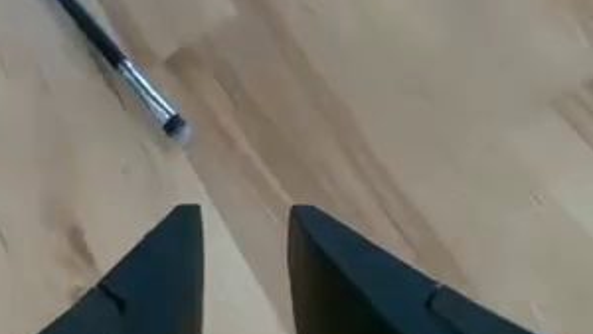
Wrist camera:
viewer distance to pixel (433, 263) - 19.9 centimetres
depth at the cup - not in view
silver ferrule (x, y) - (143, 87)
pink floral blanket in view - NO
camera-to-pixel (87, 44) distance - 23.6 centimetres
